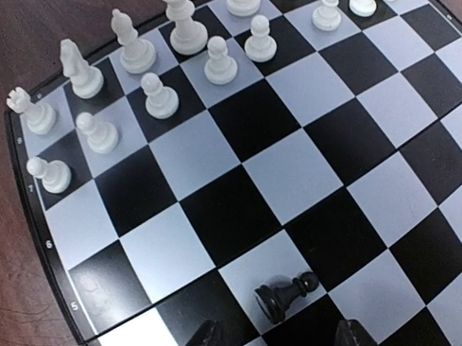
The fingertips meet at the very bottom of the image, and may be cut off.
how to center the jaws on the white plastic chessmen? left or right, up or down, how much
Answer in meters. left: 0.045 / up: 0.092
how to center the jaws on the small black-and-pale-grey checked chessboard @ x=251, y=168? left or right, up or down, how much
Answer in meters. left: 0.012 / up: 0.031
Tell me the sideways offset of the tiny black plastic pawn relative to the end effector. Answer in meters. right: 0.002
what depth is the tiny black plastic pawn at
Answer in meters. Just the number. 0.111
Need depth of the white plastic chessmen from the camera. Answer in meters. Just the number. 0.140
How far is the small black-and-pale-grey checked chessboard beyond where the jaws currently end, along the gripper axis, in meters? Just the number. 0.062
